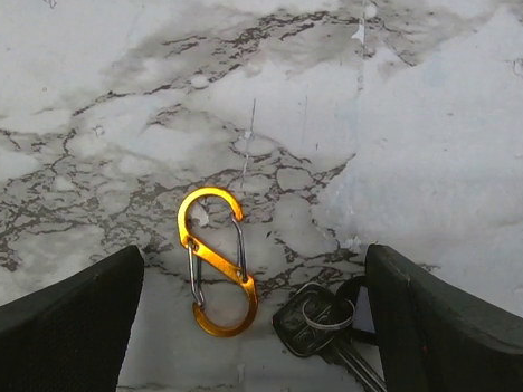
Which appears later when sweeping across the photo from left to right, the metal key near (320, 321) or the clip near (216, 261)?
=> the metal key
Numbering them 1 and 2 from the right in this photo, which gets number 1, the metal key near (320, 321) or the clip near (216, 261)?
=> the metal key
